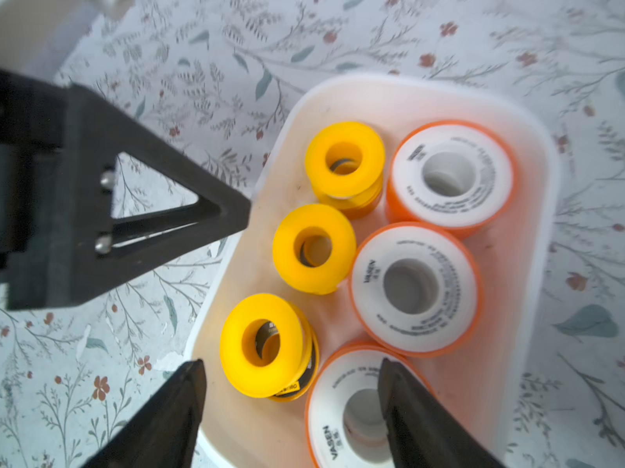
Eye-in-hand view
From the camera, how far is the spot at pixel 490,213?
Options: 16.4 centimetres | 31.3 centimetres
16.4 centimetres
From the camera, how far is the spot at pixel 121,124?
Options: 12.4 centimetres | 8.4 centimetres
8.4 centimetres
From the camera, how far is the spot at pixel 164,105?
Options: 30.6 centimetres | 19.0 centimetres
30.6 centimetres
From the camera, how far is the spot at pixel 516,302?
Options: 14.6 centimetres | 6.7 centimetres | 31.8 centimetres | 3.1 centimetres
14.6 centimetres
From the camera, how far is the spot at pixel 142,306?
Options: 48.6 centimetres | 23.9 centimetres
23.9 centimetres
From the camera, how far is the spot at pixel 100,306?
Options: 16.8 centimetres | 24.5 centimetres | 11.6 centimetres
24.5 centimetres
